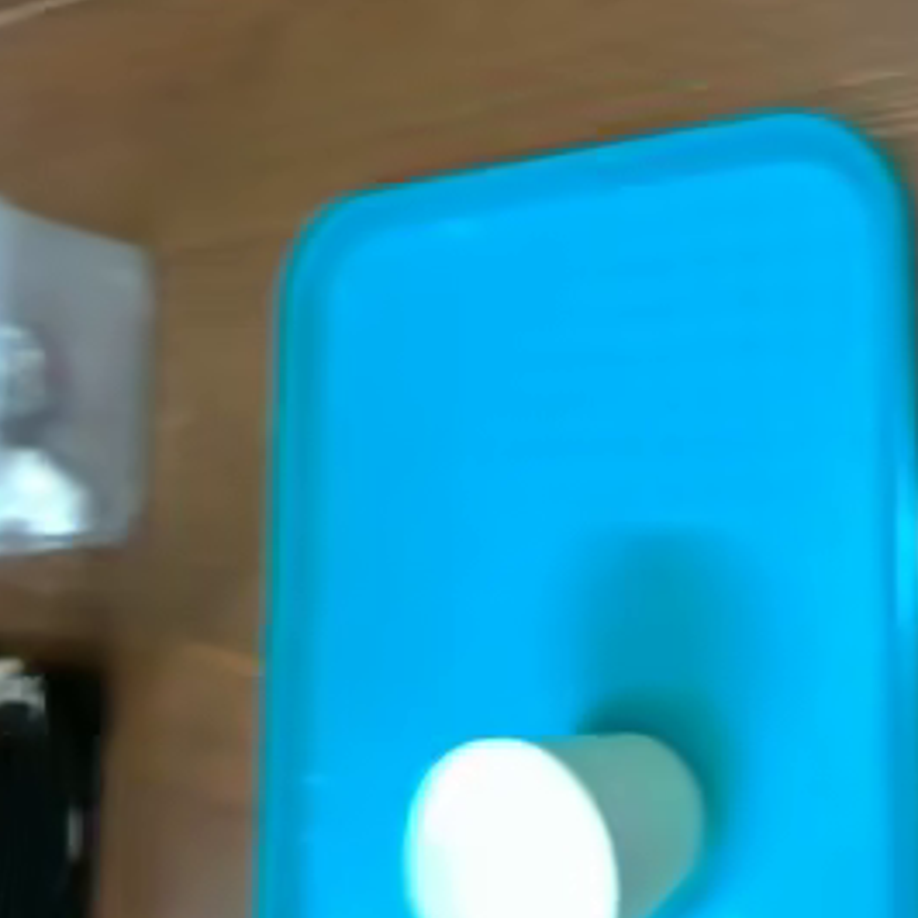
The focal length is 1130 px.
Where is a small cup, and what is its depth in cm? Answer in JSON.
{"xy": [553, 829], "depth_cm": 33.4}
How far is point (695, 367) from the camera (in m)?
0.421
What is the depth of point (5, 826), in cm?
8.6
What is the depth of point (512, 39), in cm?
49.2
